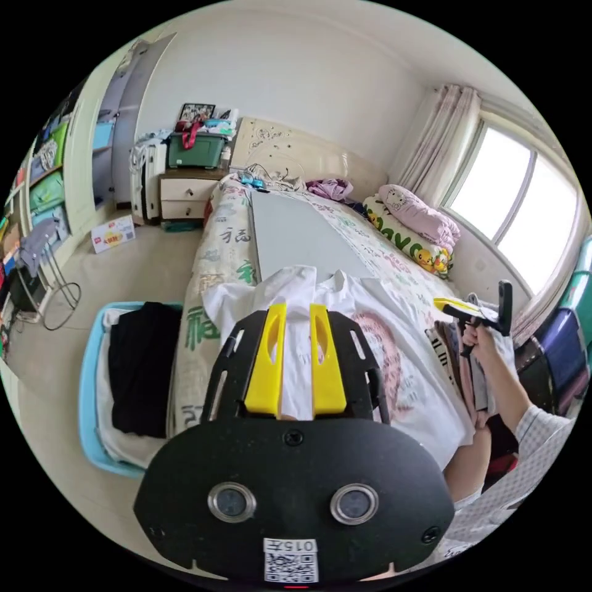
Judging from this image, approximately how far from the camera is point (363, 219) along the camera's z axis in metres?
1.472

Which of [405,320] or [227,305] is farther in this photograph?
[405,320]

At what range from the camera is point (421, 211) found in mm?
1060

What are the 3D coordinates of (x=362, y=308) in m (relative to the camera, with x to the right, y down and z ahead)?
(0.182, 0.020, 0.471)

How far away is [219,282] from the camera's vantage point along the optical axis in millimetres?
403

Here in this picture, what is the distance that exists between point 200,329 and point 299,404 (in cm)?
22.8

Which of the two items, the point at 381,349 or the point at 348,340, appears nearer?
the point at 348,340

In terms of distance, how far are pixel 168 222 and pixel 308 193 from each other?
1.293 m

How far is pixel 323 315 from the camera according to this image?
11.0 centimetres

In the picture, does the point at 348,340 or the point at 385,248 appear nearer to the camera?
the point at 348,340

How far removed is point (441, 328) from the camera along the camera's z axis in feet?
1.659

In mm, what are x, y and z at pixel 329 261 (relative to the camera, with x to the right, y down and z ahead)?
(115, -145, 617)

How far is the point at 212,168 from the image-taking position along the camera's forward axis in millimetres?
1171

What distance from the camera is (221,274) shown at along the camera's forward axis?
42.3 centimetres

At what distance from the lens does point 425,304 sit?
2.294ft

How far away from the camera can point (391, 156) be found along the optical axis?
1634 mm

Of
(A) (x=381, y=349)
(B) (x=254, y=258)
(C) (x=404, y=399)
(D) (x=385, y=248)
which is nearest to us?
(C) (x=404, y=399)

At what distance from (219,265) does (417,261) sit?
1347mm

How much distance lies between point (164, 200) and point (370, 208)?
6.130ft

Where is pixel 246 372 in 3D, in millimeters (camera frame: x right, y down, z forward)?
(-23, 32, 72)

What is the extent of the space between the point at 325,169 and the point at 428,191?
46.95 inches

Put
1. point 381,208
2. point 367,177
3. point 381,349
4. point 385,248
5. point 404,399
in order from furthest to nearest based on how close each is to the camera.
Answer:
point 367,177, point 381,208, point 385,248, point 381,349, point 404,399

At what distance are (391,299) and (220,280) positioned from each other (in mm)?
552
